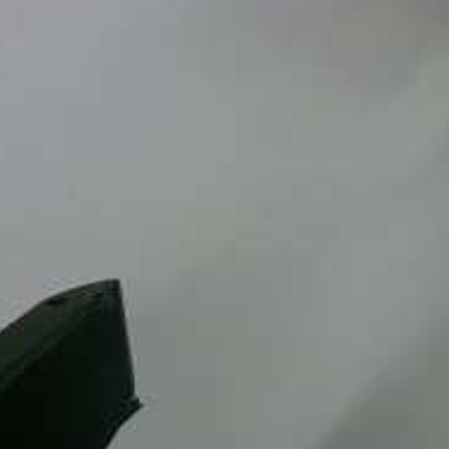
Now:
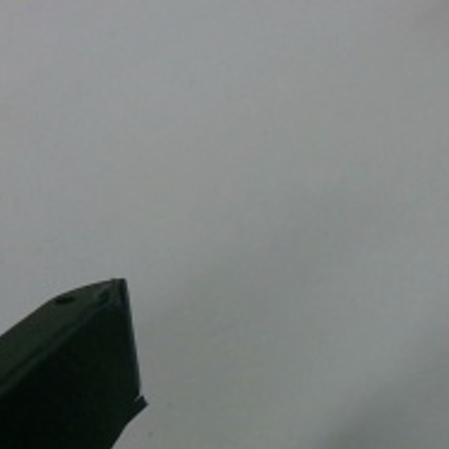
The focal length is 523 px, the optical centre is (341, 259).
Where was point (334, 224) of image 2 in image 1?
[232, 284]
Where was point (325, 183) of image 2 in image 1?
[224, 237]
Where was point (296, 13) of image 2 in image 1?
[200, 44]
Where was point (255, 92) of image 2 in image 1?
[153, 137]
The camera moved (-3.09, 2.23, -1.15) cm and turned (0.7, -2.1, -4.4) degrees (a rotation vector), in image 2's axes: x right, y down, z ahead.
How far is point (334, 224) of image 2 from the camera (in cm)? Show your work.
In image 1: (232, 284)
Lens distortion: small
With the camera's turn undone = (232, 284) rotated by (-0.7, 2.1, 4.4) degrees = (250, 283)
Disparity in x = 250 − 334 = -84 px
Pixels from centre = 250 − 341 = -91 px
Depth = (focal length × move right − pixels from centre × move ahead) / disparity = (523 × (-3.09) − (-91) × (-1.15)) / (-84) = (-1616.07 − 104.65) / (-84) = -1720.72 / (-84) = 20.5 cm
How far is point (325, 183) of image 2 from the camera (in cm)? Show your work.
In image 1: (224, 237)
Lens distortion: small
With the camera's turn undone = (224, 237) rotated by (-0.7, 2.1, 4.4) degrees = (246, 235)
Disparity in x = 246 − 325 = -79 px
Pixels from centre = 246 − 341 = -95 px
Depth = (focal length × move right − pixels from centre × move ahead) / disparity = (523 × (-3.09) − (-95) × (-1.15)) / (-79) = (-1616.07 − 109.25) / (-79) = -1725.32 / (-79) = 21.8 cm
